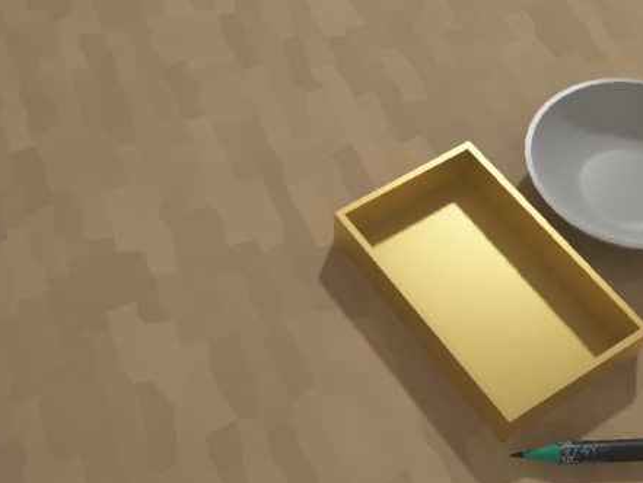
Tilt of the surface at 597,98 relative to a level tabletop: 54°
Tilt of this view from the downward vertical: 36°
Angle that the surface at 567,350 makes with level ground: 0°
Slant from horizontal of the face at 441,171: 89°
